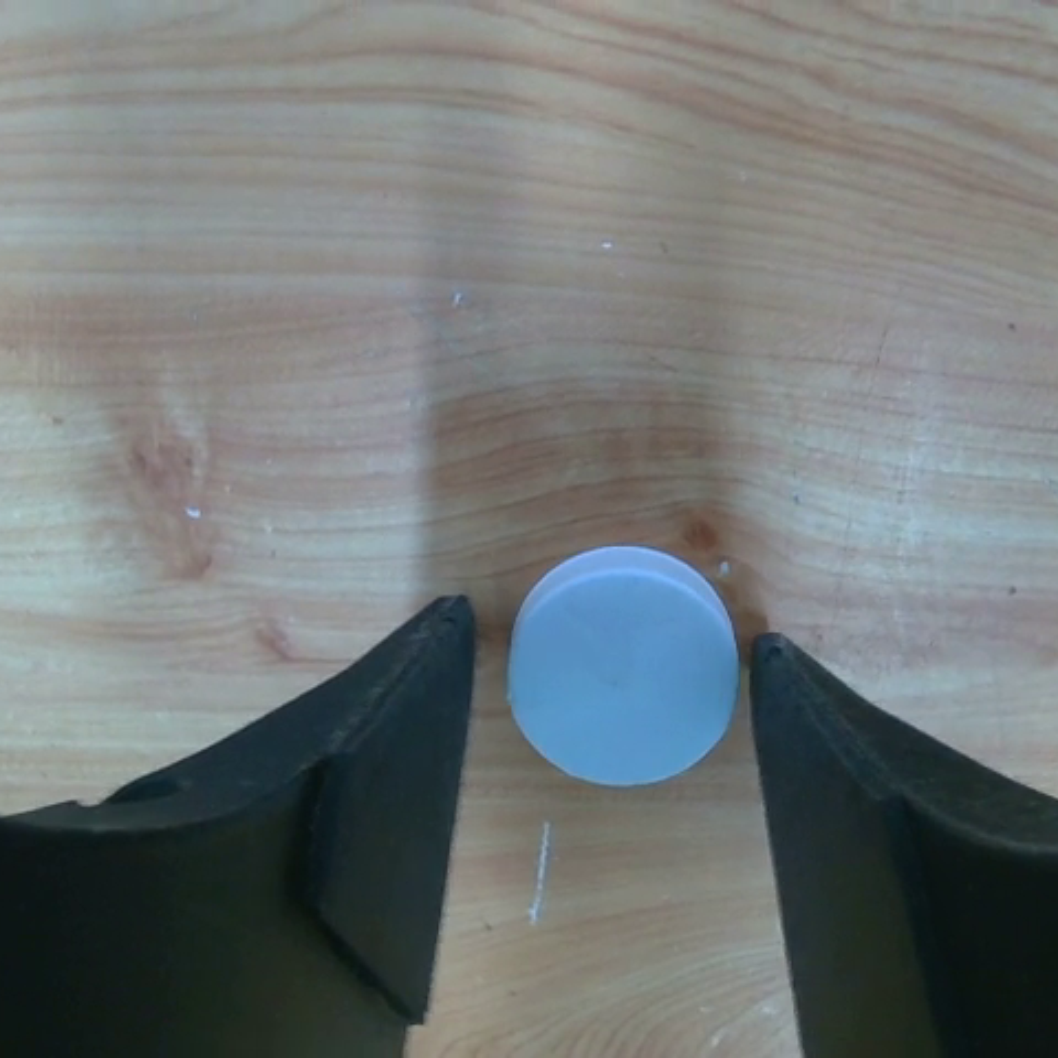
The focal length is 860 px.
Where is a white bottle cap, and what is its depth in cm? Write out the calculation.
Position in the image: (627, 671)
Edge pixels: (624, 547), (624, 785)
Apparent span = 785 − 547 = 238 px
Real span ≈ 4.1 cm
Depth = focal length × real span / apparent span = 860 × 4.1 / 238 = 14.8 cm
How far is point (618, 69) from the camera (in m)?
0.13
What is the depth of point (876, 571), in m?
0.15
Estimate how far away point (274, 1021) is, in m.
0.07
